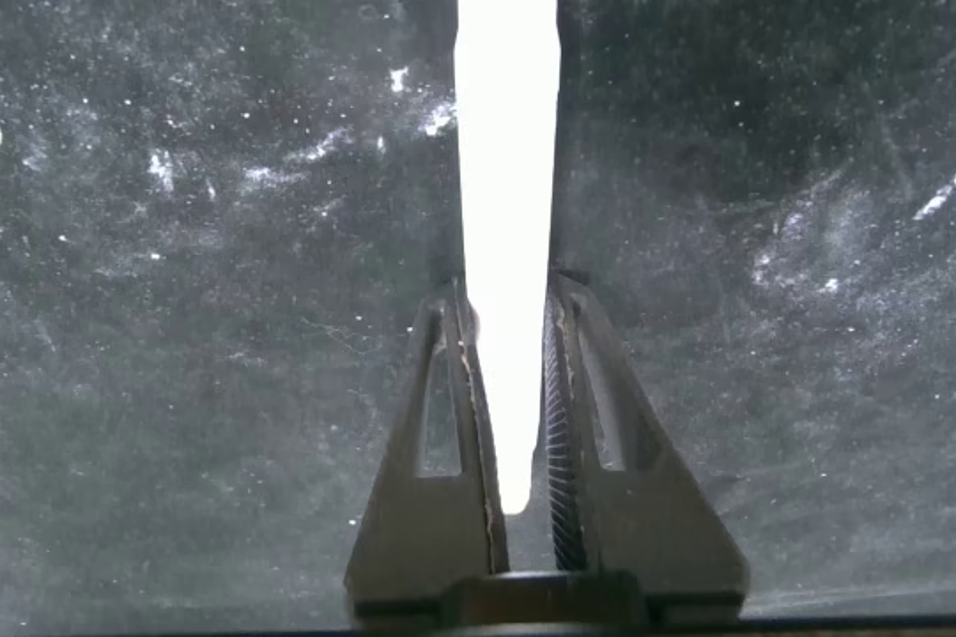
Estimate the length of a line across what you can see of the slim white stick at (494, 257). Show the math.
Real size ≈ 1.6 cm
Endpoints: (464, 257), (547, 257)
Size in the image = 547 - 464 = 83 px
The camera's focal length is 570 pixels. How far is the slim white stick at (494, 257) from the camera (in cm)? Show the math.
Distance from the camera = focal length * real size / size in the image = 570 * 1.6 / 83 = 11.0 cm
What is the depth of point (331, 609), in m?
0.219
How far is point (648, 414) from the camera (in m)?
0.088
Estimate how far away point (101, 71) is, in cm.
9.2
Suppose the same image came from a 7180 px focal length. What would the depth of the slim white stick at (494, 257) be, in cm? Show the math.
Distance from the camera = focal length * real size / size in the image = 7180 * 1.6 / 83 = 138.4 cm
